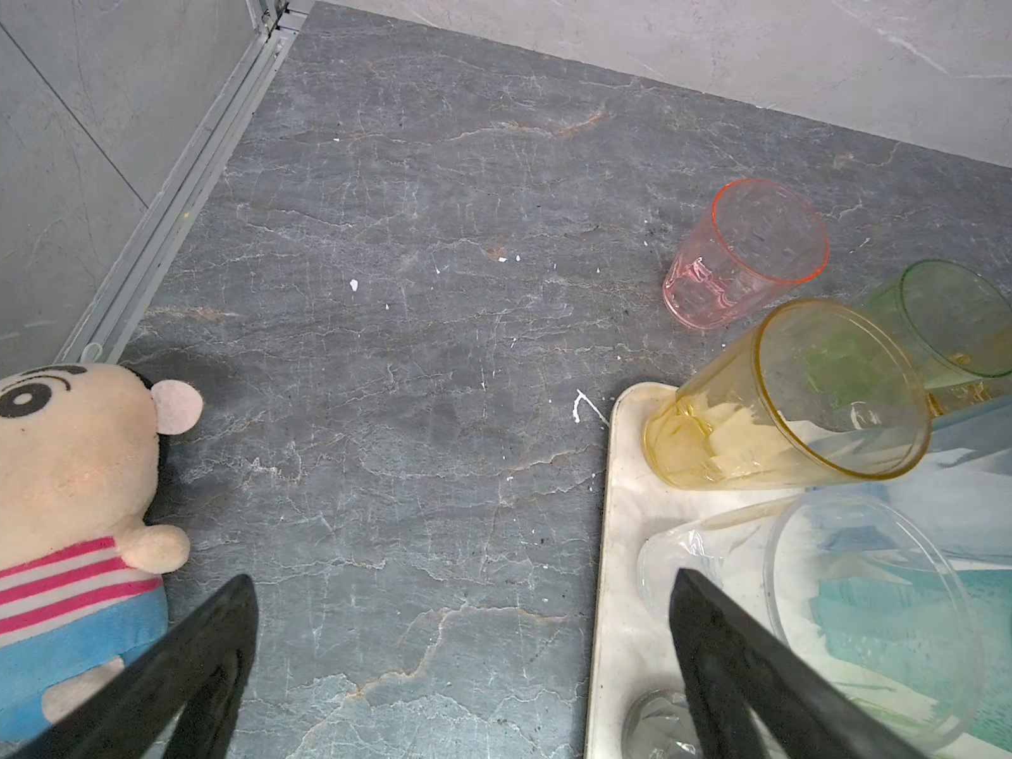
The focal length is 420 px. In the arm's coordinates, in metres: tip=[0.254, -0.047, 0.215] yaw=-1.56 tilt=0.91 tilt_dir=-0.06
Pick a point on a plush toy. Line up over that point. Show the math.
Plush toy: pixel (14, 491)
Spot straight below the gripper: (437, 585)
Gap right in the image ≈ -0.204 m
Gap up in the image ≈ 0.038 m
Image right, in the arm's axes = (cos(yaw), sin(yaw)) = (cos(-1.56), sin(-1.56)) = (0.011, -1.000)
Image up, in the arm's axes = (-sin(yaw), cos(yaw)) = (1.000, 0.011)
Move = gap right × image right + gap up × image up = -0.204 × (0.011, -1.000) + 0.038 × (1.000, 0.011) = (0.036, 0.204) m
New position = tip + move = (0.254, -0.047) + (0.036, 0.204) = (0.290, 0.157) m
Distance to move = √(0.036² + 0.204²) = 0.207 m
Lined up before the move (within 0.02 m)? 0.207 ≥ 0.02, so no
